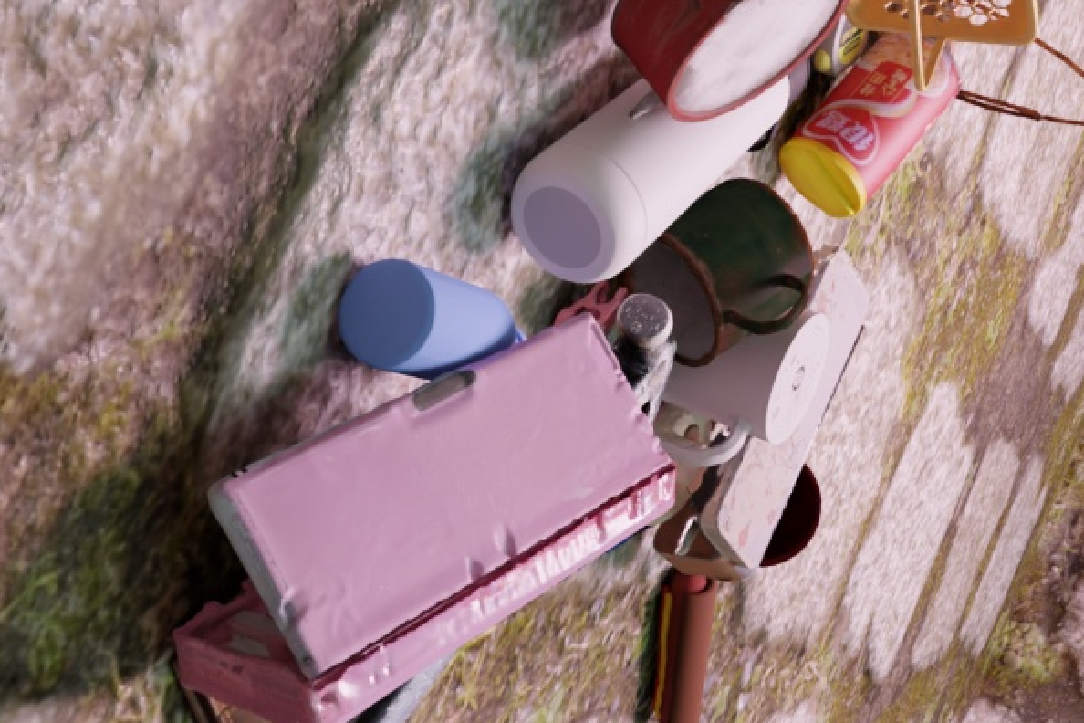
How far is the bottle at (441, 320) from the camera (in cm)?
76.2
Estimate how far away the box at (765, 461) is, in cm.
110.7
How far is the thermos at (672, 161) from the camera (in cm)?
88.7
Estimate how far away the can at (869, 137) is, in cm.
112.1
